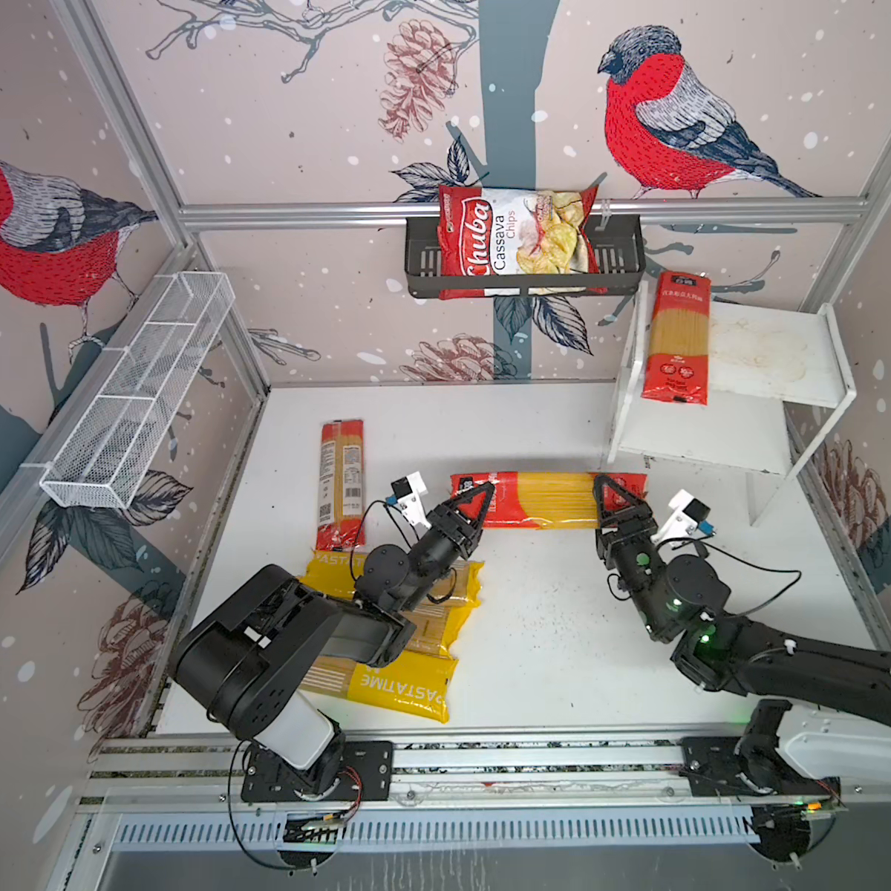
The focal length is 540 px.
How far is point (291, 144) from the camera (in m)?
0.88
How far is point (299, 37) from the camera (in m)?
0.78
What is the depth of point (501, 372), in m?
1.26
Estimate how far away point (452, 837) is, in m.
0.70
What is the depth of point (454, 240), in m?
0.89
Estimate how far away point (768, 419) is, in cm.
95.1
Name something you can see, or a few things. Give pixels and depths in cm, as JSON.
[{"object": "white wire mesh basket", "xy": [105, 455], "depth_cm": 71.8}, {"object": "red cassava chips bag", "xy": [482, 230], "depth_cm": 88.6}]
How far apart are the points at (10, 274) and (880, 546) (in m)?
1.35
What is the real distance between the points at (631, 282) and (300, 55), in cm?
61.1
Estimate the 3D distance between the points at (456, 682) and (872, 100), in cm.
111.0
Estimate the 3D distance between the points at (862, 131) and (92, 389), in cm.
122.3
